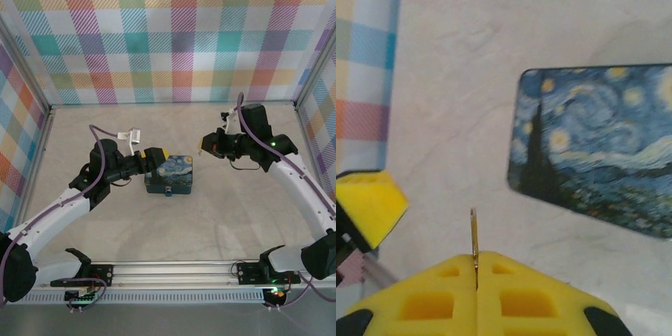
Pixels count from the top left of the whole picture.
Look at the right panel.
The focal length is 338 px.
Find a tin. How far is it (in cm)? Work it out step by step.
Position in the image: (612, 147)
Endpoints: (608, 221), (627, 65)
Size in pixels = √((627 - 608)² + (221 - 65)²) = 157 px
Real size ≈ 12.7 cm
Depth = focal length · real size / size in pixels = 338 · 12.7 / 157 = 27.3 cm
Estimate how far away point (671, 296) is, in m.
0.30
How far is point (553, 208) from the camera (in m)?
0.40
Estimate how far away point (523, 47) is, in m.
0.45
